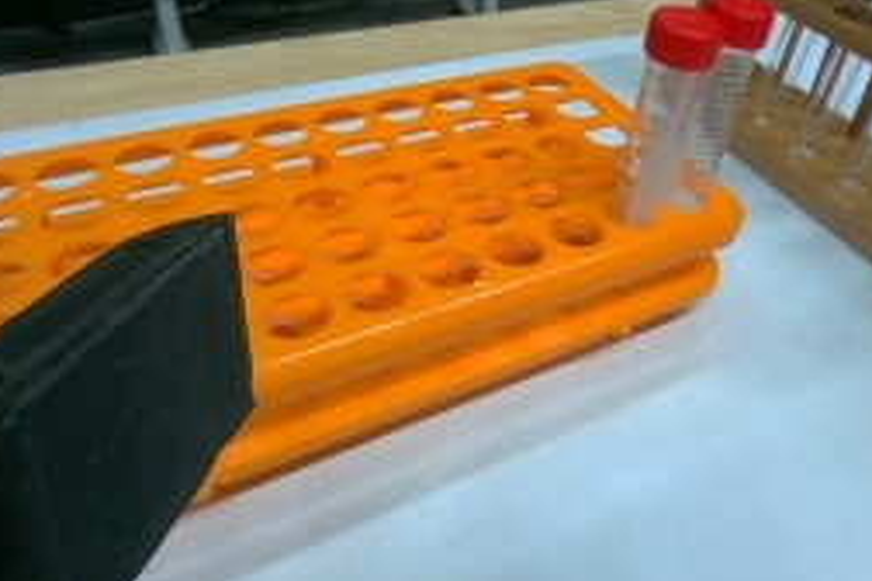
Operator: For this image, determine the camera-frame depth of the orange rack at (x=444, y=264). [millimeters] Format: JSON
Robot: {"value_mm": 224}
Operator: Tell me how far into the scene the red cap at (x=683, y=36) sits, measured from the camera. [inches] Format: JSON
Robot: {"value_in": 7.9}
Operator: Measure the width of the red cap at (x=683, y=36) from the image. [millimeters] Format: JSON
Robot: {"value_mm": 21}
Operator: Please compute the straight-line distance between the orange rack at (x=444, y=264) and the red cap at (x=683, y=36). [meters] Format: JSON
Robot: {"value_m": 0.094}
